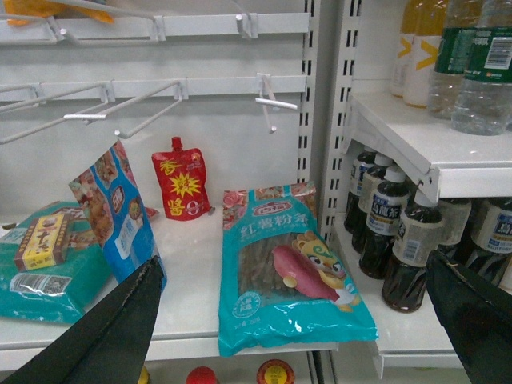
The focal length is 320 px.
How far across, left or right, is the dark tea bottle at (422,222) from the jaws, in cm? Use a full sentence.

Measured sideways from the fingers, the position of the dark tea bottle at (422,222) is 21.7 cm right.

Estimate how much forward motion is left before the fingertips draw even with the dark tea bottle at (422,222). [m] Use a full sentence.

Ignoring sideways offset, the dark tea bottle at (422,222) is ahead of the fingertips along the gripper's pointing direction by 0.294 m.

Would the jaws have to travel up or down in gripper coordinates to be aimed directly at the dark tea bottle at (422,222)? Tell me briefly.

Move down.

